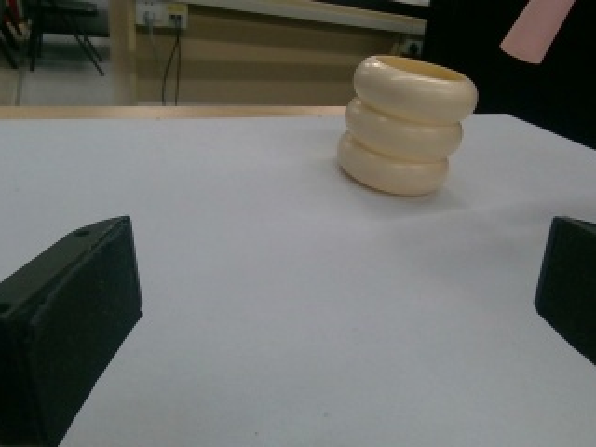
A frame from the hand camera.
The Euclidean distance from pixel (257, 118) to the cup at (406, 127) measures 20.2 centimeters.
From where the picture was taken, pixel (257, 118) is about 46.6 centimeters away.
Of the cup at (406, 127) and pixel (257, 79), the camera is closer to the cup at (406, 127).
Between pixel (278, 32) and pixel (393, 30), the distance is 49.9 centimeters.
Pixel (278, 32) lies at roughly 157.2 centimeters from the camera.
